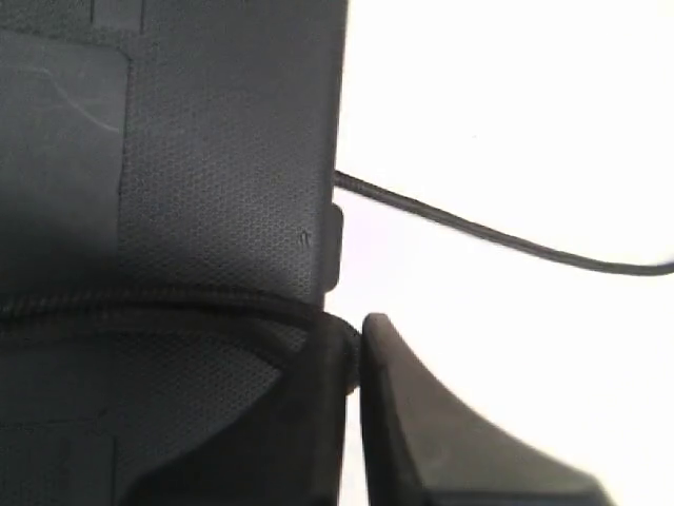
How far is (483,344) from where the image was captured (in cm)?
27.2

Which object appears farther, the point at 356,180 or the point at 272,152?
the point at 356,180

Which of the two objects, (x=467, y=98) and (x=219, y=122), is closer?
(x=219, y=122)

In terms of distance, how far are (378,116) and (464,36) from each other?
0.066m

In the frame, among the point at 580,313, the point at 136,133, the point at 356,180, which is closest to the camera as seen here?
the point at 136,133

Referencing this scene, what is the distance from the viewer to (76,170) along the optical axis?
0.436 feet

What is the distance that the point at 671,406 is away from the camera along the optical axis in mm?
332

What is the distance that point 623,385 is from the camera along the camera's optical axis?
0.314m

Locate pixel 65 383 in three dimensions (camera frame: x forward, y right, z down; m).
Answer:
(0.133, -0.069, 0.038)

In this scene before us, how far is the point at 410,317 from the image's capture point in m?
0.254

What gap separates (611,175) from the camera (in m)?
0.308

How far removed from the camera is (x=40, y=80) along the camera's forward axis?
5.11 inches

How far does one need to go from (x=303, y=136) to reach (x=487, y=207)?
5.81 inches

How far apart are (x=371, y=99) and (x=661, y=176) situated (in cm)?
20.5

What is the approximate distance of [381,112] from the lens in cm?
24.5

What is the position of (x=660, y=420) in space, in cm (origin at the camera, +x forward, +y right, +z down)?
(32.8, 20.4, 11.8)

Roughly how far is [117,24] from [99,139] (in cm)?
3.0

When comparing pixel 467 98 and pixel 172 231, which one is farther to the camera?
pixel 467 98

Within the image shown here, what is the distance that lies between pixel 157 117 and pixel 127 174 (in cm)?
1.7

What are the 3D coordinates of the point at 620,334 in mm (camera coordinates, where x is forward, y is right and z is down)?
(313, 170, 61)

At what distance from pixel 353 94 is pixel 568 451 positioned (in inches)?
9.15

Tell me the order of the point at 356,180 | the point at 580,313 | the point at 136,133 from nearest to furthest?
the point at 136,133
the point at 356,180
the point at 580,313

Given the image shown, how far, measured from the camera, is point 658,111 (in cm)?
32.3
